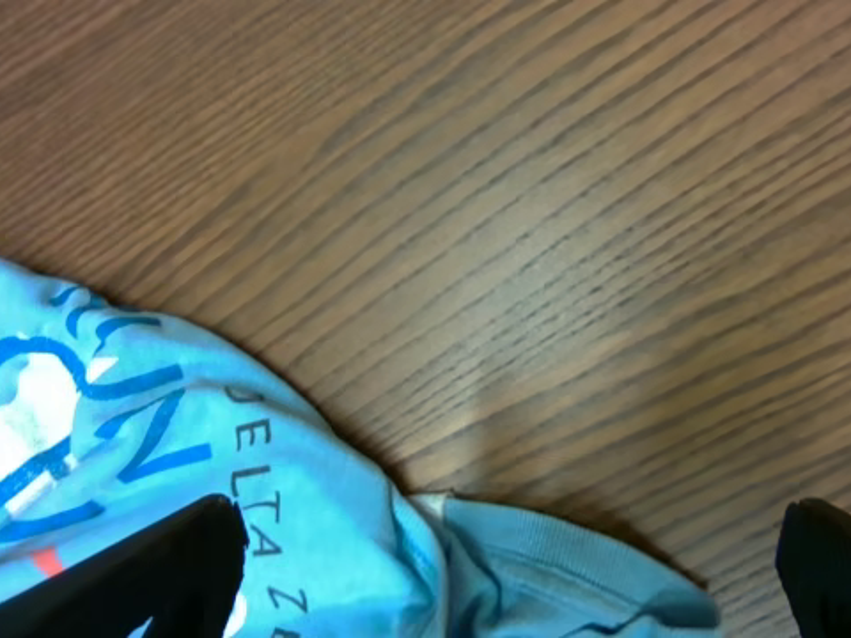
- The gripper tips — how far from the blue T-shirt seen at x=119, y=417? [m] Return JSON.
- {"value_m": 0.16}
